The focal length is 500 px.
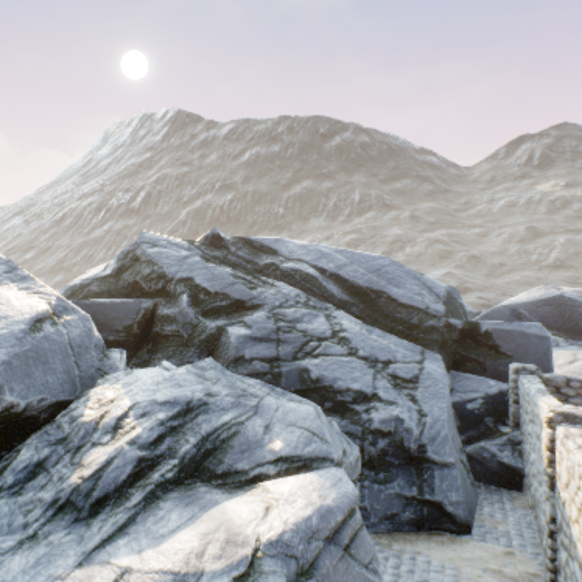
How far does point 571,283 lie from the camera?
5515 cm

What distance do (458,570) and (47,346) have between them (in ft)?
29.4

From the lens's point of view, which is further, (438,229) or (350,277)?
(438,229)

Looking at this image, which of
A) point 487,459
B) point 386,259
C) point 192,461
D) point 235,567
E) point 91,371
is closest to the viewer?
point 235,567

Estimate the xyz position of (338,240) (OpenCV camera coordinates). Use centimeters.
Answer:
(636, -748, 7354)

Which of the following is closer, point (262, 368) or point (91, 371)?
point (91, 371)

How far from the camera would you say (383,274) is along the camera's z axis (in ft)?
63.1

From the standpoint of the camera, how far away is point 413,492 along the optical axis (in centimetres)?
1198

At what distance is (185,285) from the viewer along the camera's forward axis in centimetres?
1552

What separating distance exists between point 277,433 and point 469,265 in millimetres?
55145

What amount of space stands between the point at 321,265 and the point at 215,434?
10.4 m

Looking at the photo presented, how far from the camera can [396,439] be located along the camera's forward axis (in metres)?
12.3

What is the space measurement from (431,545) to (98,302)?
1085 cm

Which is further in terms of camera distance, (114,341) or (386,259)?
(386,259)

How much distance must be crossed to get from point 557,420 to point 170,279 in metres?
10.8

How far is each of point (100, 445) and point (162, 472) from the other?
4.19 ft

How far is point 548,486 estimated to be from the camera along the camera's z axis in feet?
31.5

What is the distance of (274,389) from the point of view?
1080 centimetres

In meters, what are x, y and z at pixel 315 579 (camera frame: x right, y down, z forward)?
(0.23, 3.49, 6.43)

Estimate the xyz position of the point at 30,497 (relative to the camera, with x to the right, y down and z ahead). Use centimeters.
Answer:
(-402, 316, 737)

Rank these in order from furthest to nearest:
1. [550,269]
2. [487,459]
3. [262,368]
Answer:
[550,269]
[487,459]
[262,368]

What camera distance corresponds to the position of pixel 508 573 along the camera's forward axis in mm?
10454

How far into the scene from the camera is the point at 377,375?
13.6m
